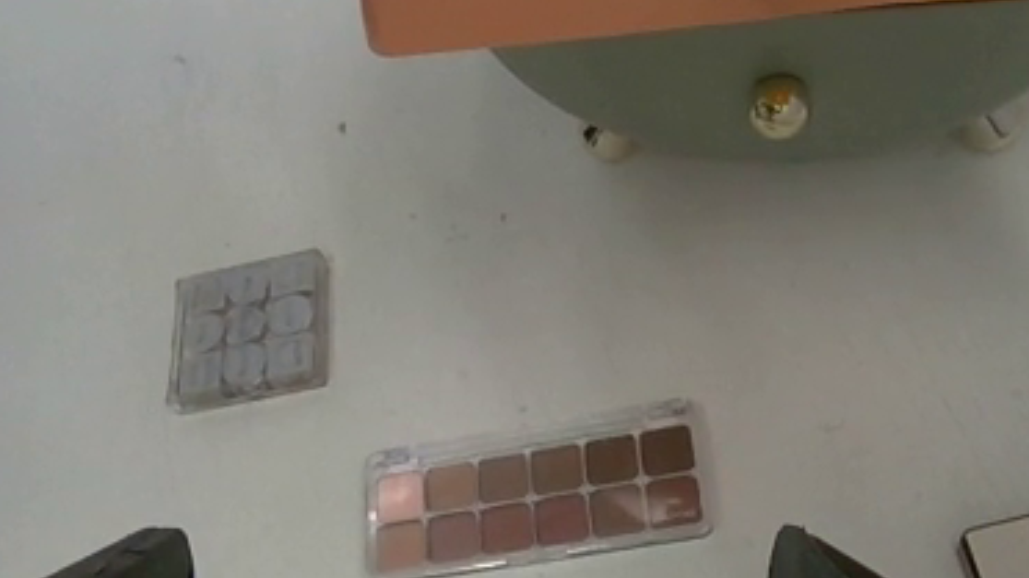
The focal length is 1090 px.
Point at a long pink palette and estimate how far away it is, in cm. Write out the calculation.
Location: (598, 485)
Edges: (369, 518), (698, 467)
Apparent size = √((698 - 369)² + (518 - 467)²) = 333 px
Physical size ≈ 12.8 cm
Depth = focal length · physical size / apparent size = 1090 · 12.8 / 333 = 41.9 cm
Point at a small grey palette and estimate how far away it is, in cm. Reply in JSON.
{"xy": [250, 324], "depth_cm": 47.2}
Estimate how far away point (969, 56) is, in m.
0.36
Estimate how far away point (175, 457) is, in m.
0.46
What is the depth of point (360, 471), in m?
0.44
